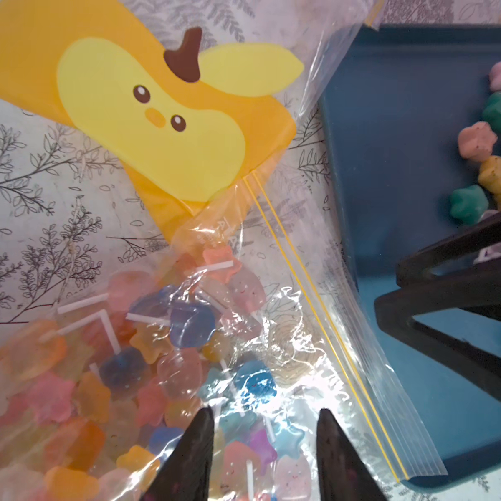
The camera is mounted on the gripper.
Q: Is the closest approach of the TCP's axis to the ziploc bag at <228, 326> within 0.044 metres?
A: Yes.
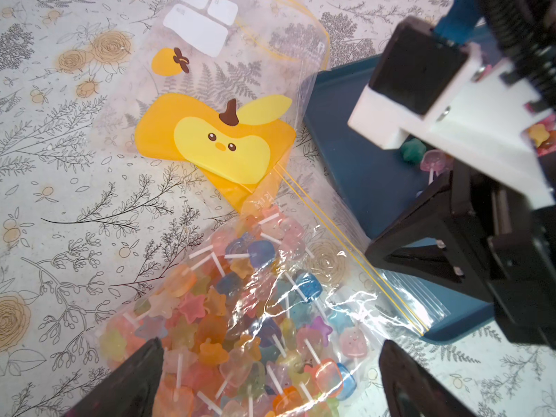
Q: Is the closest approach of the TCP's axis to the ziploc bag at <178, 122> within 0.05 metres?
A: No.
